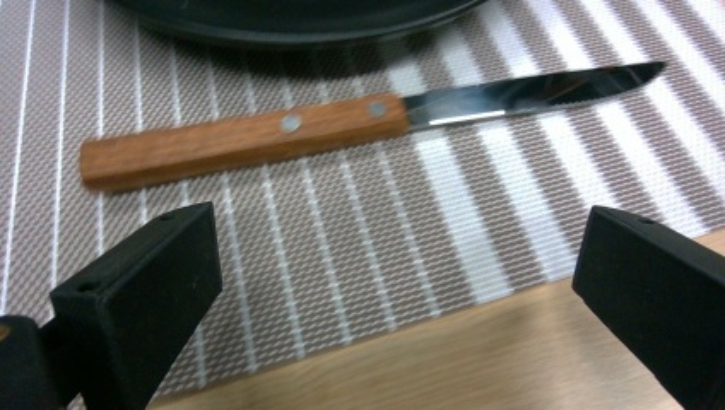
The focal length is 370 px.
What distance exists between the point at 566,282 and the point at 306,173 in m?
0.09

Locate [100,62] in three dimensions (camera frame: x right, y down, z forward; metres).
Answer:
(-0.096, -0.053, 0.135)

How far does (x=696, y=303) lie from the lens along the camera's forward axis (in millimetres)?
60

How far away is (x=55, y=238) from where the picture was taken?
0.11 metres

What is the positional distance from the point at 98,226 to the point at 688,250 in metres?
0.14

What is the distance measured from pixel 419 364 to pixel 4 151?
14.6 cm

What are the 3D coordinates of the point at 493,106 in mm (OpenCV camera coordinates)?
(45, -34, 128)

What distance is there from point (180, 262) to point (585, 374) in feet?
0.34

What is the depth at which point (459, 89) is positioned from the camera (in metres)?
0.13

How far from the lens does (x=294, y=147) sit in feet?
0.37

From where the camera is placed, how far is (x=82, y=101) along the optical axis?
0.419ft

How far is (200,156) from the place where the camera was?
0.11 metres

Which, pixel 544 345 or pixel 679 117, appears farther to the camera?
pixel 679 117

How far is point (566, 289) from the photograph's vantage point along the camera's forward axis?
10.7 cm

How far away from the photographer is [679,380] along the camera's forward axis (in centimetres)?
6.4

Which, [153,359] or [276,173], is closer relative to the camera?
[153,359]

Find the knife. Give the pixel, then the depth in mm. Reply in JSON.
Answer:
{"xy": [359, 117], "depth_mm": 115}

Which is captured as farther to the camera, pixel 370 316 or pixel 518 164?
pixel 518 164
